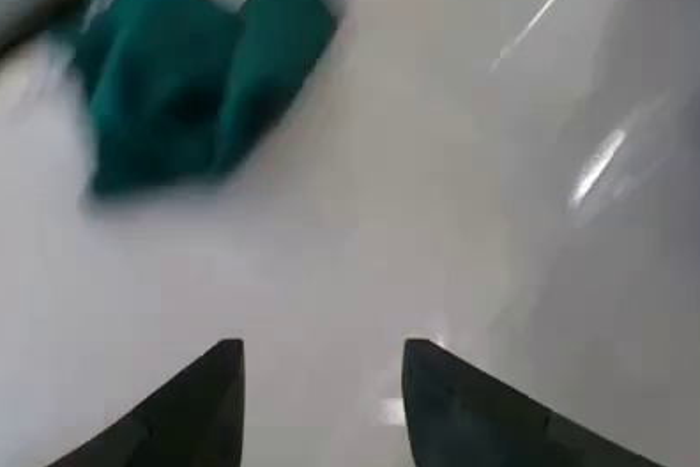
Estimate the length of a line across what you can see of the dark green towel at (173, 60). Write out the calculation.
Actual size ≈ 18.1 cm
Endpoints: (82, 76), (331, 35)
Size in pixels = √((331 − 82)² + (76 − 35)²) = 252 px
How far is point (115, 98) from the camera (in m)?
0.356
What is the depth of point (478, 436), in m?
0.075
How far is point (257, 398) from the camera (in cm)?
32.8
